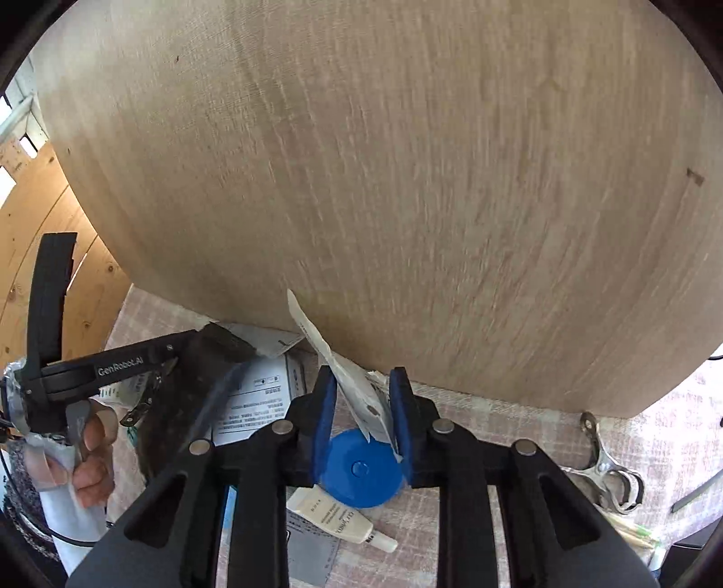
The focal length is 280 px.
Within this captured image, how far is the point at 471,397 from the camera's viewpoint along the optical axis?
0.487 feet

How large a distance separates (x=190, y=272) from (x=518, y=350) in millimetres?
210

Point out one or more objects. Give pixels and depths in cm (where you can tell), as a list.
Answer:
- blue round disc (362, 471): 12.0 cm
- thin white paper packet (357, 385)
- small cream tube (339, 520)
- wooden panel (407, 181): 7.1 cm

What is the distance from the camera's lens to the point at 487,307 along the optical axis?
0.096 meters

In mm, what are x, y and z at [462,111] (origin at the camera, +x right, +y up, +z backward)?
(23, 44, -50)

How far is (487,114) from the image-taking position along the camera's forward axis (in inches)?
1.89

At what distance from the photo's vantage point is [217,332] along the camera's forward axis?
0.182 m

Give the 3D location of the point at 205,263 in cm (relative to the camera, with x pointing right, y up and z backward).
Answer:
(-10.0, 2.4, -15.5)

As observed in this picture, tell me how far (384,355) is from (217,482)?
11.1 centimetres

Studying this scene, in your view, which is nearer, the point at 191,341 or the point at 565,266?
the point at 565,266

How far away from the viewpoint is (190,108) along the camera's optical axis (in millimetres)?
70

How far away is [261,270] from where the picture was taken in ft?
0.445

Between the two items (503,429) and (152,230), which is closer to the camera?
(503,429)

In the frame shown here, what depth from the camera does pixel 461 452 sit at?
0.064m

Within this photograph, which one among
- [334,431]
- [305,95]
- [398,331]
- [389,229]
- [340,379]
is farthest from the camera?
[334,431]

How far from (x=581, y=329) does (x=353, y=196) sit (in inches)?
3.84

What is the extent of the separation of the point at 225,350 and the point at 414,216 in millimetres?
154

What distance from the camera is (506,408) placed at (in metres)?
0.139
